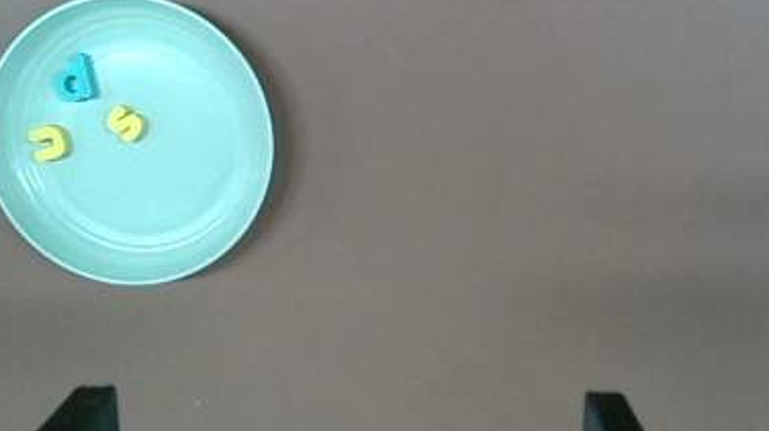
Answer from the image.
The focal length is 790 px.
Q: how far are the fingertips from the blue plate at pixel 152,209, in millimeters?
The gap is 424 millimeters.
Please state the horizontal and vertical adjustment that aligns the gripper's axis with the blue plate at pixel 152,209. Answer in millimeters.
Move 166 millimeters left and 46 millimeters down.
